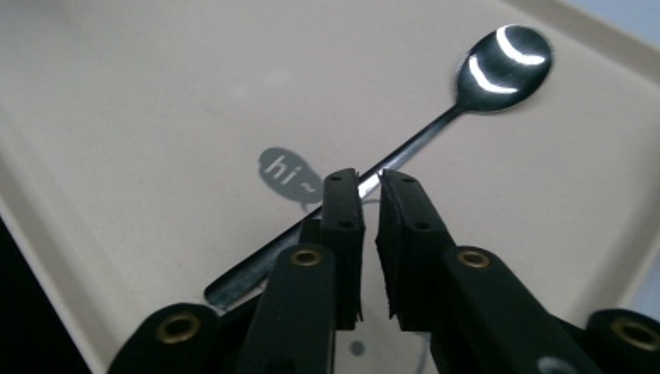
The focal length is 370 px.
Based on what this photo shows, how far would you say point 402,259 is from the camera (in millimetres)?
79

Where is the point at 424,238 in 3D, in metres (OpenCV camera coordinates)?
(0.020, 0.011, 0.076)

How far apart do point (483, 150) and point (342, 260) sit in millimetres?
140

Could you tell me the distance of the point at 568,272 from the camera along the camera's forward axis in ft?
0.54

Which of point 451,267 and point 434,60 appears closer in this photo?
point 451,267

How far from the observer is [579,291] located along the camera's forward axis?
0.16 metres

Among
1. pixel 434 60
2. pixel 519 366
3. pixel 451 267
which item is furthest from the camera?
pixel 434 60

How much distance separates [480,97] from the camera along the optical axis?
19.7cm

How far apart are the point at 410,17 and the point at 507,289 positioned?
0.693ft

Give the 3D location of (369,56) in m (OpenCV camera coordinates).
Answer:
(0.024, -0.077, 0.219)

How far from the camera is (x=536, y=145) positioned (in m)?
0.19

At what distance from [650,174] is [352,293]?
19.2 centimetres

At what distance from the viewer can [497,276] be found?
0.07 meters

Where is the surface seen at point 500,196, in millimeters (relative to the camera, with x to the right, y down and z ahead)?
(84, 5, 180)

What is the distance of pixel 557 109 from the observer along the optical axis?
0.20m

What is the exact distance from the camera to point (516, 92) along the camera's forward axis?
194 mm

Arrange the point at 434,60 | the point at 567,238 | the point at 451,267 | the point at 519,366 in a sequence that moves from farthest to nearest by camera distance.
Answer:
the point at 434,60, the point at 567,238, the point at 451,267, the point at 519,366

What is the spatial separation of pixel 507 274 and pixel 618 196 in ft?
0.52

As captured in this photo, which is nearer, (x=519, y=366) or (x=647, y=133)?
(x=519, y=366)

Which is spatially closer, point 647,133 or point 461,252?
point 461,252

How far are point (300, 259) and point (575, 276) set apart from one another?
0.15 metres

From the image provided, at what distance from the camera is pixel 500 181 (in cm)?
18.3

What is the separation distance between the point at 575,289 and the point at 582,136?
84mm
